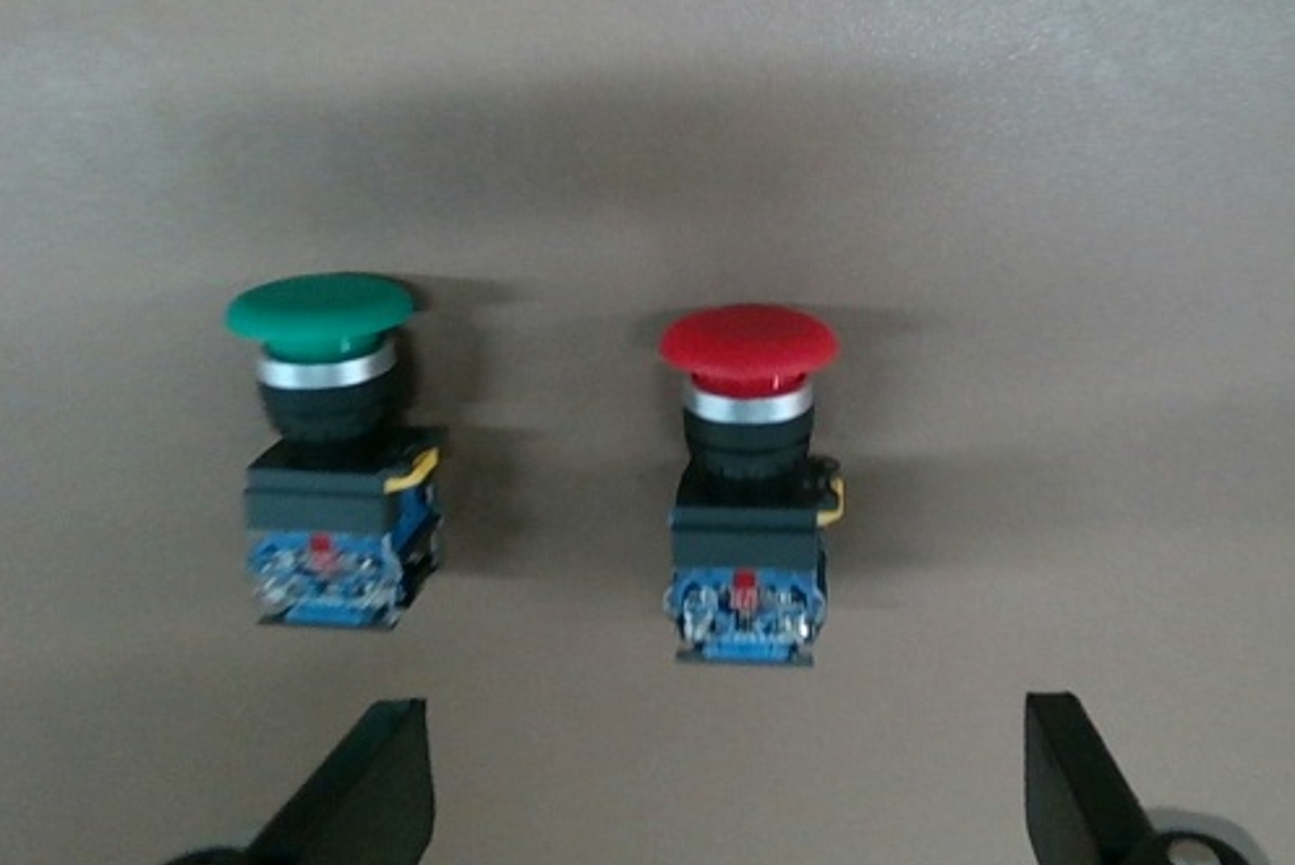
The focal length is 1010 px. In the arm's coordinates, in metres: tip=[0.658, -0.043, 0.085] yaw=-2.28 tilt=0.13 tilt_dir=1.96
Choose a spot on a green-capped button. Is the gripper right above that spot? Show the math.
Green-capped button: pixel (322, 317)
Spot straight below the gripper: (760, 547)
Error right in the image ≈ -0.095 m
Error up in the image ≈ 0.053 m
Image right, in the arm's axes = (cos(yaw), sin(yaw)) = (cos(-2.28), sin(-2.28)) = (-0.651, -0.759)
Image up, in the arm's axes = (-sin(yaw), cos(yaw)) = (0.759, -0.651)
Move = error right × image right + error up × image up = -0.095 × (-0.651, -0.759) + 0.053 × (0.759, -0.651) = (0.102, 0.038) m
Goal = tip + move = (0.658, -0.043) + (0.102, 0.038) = (0.760, -0.005) m
Distance to move = √(0.102² + 0.038²) = 0.109 m
Lined up (within 0.02 m)? 0.109 ≥ 0.02, so no
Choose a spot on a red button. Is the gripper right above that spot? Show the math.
Red button: pixel (745, 348)
Spot straight below the gripper: (760, 547)
Error right in the image ≈ -0.003 m
Error up in the image ≈ 0.045 m
Image right, in the arm's axes = (cos(yaw), sin(yaw)) = (cos(-2.28), sin(-2.28)) = (-0.651, -0.759)
Image up, in the arm's axes = (-sin(yaw), cos(yaw)) = (0.759, -0.651)
Move = error right × image right + error up × image up = -0.003 × (-0.651, -0.759) + 0.045 × (0.759, -0.651) = (0.036, -0.027) m
Goal = tip + move = (0.658, -0.043) + (0.036, -0.027) = (0.694, -0.070) m
Distance to move = √(0.036² + (-0.027)²) = 0.045 m
Lined up (within 0.02 m)? 0.045 ≥ 0.02, so no
